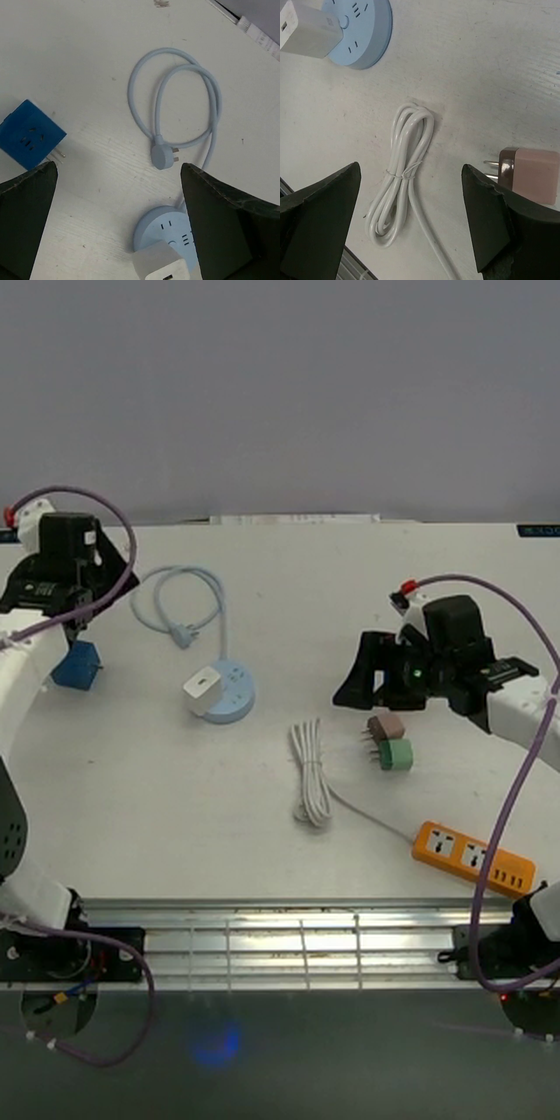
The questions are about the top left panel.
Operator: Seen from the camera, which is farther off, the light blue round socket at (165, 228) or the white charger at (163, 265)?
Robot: the light blue round socket
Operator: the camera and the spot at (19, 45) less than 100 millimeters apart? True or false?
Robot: false
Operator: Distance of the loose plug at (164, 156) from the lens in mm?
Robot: 329 millimeters
